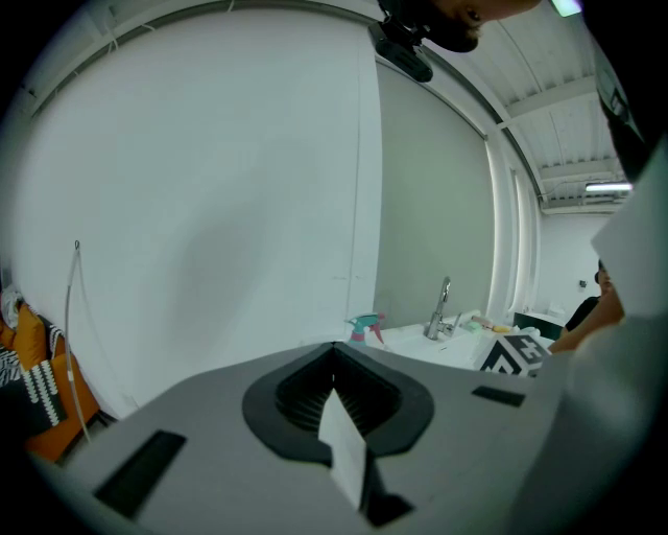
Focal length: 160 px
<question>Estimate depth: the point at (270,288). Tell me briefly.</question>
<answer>Close to 41.9 cm.</answer>
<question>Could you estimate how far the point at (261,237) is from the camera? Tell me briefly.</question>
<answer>About 39.7 cm from the camera.</answer>
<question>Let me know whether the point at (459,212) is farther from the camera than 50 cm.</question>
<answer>yes</answer>
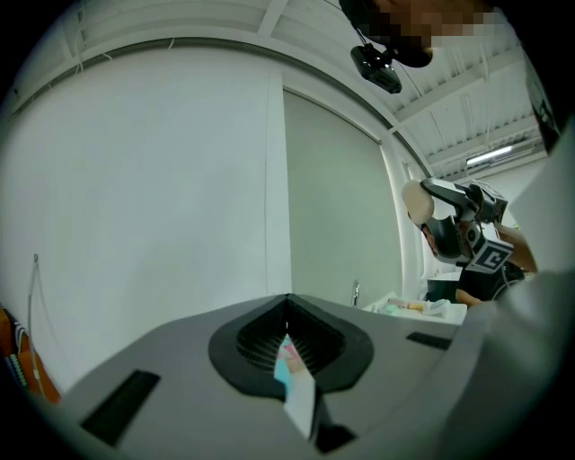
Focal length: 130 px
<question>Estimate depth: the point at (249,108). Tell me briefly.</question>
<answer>Close to 50.9 cm.</answer>
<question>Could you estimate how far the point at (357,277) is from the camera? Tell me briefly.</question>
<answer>About 88.3 cm from the camera.</answer>
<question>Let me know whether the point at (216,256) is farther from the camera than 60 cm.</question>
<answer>no</answer>
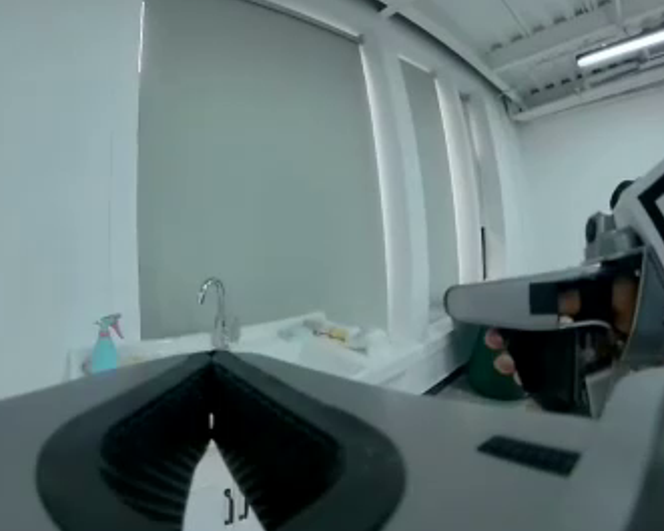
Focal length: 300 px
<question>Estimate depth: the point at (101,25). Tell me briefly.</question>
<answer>Close to 63.5 cm.</answer>
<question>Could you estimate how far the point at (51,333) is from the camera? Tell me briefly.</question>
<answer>About 65.4 cm from the camera.</answer>
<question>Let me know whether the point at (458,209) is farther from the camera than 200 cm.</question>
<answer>yes</answer>
